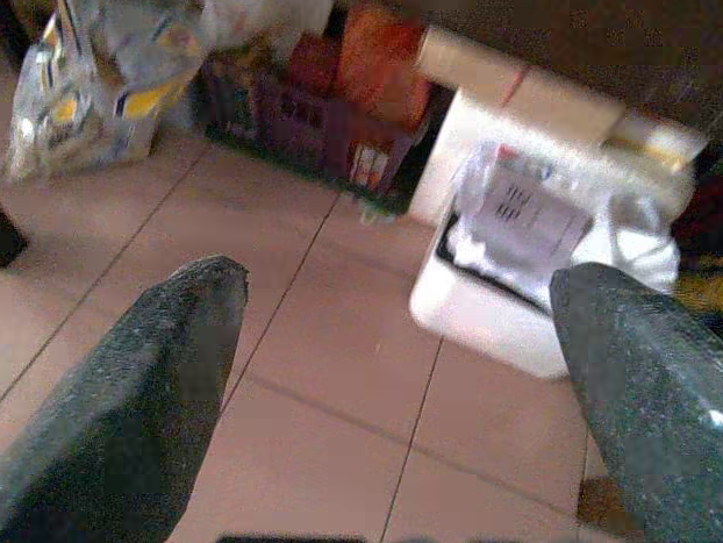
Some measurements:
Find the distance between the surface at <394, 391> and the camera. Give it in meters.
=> It's 0.785 m away.
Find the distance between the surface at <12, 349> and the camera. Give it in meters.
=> It's 0.738 m away.
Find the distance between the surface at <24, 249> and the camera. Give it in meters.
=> It's 0.817 m away.
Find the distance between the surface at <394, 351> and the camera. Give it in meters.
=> It's 0.819 m away.
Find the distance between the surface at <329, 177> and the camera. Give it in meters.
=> It's 0.973 m away.
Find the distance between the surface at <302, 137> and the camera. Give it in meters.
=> It's 0.917 m away.
